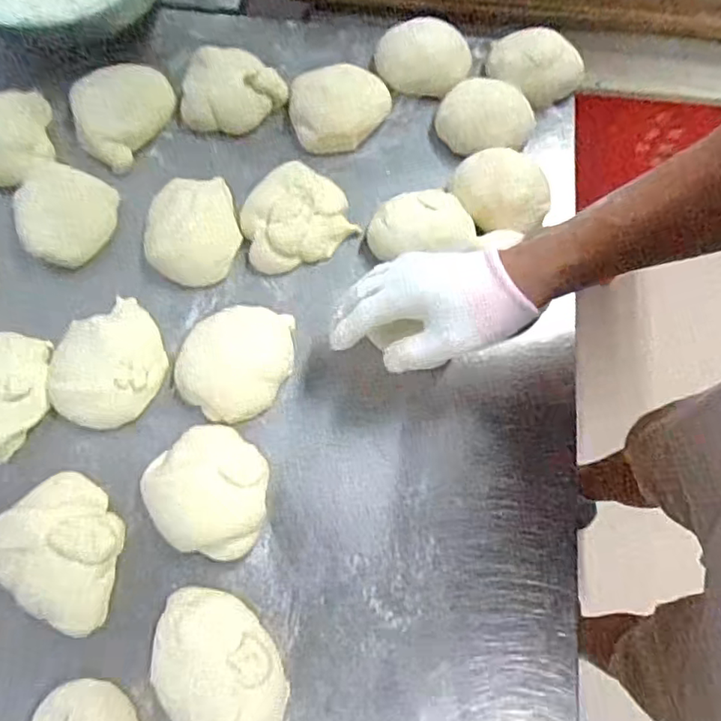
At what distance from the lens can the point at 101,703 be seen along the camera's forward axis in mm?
456

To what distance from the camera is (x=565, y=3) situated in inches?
30.74

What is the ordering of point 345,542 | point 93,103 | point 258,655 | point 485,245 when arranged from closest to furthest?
point 258,655, point 345,542, point 485,245, point 93,103

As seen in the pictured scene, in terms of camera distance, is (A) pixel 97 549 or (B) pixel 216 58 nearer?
(A) pixel 97 549

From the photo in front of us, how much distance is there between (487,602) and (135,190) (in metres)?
0.551

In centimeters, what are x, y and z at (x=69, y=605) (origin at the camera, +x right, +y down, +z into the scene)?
(-24.0, 20.2, 49.1)

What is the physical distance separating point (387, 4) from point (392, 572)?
2.513ft

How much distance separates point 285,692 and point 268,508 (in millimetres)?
145

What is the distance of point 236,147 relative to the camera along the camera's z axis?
66.9 centimetres

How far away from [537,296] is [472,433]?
16.6cm

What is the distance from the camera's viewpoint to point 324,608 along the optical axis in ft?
1.644

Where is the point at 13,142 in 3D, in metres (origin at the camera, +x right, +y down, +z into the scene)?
(-0.361, -0.227, 0.620)

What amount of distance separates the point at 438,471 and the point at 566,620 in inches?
6.28

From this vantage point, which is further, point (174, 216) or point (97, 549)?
point (174, 216)

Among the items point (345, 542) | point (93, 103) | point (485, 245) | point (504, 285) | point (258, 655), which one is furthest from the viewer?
point (93, 103)

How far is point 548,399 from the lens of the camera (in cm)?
56.0

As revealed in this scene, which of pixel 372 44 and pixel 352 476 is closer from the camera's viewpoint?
pixel 352 476

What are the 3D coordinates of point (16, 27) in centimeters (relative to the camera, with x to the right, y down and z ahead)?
(-38.7, -37.5, 67.0)

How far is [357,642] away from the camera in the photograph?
495 millimetres

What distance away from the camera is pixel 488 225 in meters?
0.591

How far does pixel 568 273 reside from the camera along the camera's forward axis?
16.74 inches

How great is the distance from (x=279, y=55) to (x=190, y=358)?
41.5 cm

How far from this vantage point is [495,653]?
493mm
